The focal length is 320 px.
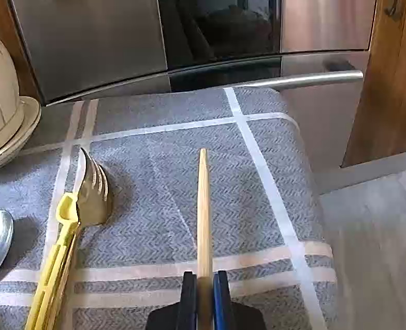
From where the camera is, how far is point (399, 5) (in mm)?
479

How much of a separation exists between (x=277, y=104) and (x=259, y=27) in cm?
28.8

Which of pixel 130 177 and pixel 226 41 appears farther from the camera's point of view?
pixel 226 41

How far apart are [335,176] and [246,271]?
2.355ft

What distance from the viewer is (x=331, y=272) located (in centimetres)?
14.3

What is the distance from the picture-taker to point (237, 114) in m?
0.238

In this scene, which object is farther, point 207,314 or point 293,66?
point 293,66

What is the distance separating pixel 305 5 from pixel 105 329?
0.522 meters

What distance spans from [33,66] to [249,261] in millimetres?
430

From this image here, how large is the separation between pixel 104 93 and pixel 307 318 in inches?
17.50

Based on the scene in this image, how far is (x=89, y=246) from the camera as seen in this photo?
0.531ft

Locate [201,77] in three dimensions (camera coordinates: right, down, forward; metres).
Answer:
(-0.002, -0.144, 0.508)

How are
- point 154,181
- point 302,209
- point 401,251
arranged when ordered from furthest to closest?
point 401,251 > point 154,181 > point 302,209

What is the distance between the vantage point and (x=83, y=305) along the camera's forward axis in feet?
0.447

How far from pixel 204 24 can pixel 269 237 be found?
0.389 metres

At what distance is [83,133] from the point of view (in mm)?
240

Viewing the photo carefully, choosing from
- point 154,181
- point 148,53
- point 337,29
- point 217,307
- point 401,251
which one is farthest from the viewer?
point 401,251

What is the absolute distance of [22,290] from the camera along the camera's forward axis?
14.2cm

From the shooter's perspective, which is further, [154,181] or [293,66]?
[293,66]

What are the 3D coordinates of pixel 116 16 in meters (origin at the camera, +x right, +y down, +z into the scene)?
(-0.120, -0.214, 0.408)

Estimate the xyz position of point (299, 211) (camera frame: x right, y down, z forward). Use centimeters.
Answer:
(5.3, 2.4, 16.8)

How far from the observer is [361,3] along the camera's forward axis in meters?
0.472

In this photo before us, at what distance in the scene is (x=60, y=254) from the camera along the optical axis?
15.1cm
